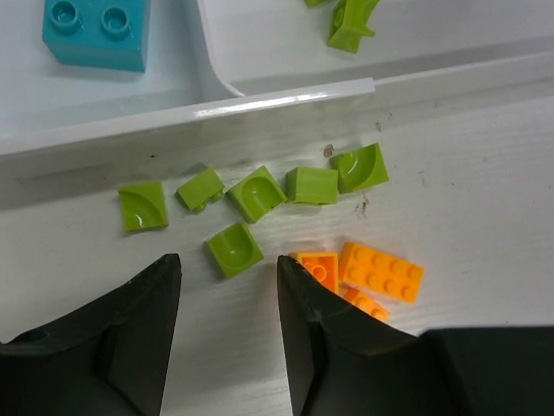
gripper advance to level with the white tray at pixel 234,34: 7.2 cm
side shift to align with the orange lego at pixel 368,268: right 5.2 cm
